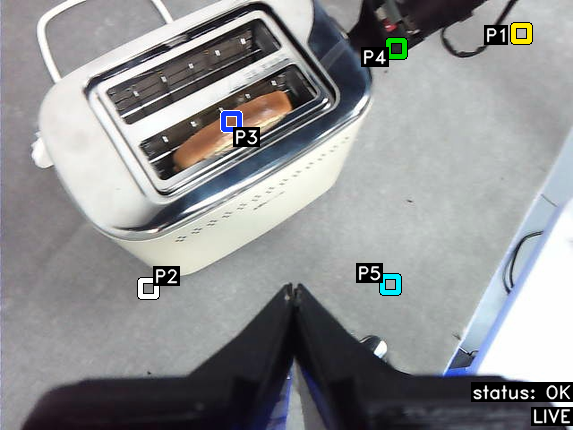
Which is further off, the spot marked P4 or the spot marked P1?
the spot marked P1
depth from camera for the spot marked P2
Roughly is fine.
roughly 44 centimeters
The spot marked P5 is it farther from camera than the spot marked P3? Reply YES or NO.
YES
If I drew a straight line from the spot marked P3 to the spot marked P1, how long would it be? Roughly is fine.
roughly 52 centimeters
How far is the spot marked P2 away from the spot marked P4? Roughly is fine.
roughly 35 centimeters
